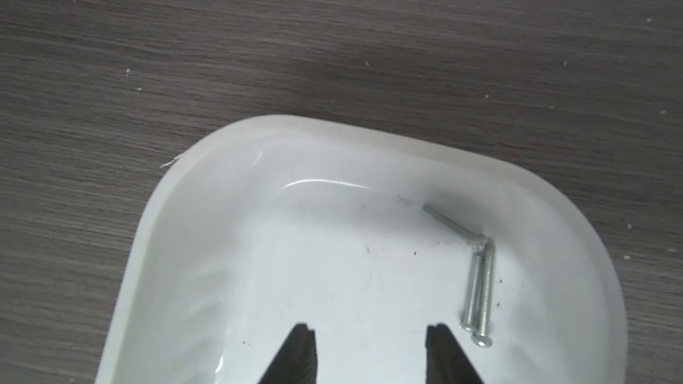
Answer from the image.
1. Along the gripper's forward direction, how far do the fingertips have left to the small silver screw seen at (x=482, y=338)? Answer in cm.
4.4 cm
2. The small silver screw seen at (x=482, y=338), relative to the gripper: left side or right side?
Right
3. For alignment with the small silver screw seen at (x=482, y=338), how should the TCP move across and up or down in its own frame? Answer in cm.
4.6 cm right, 6.1 cm down
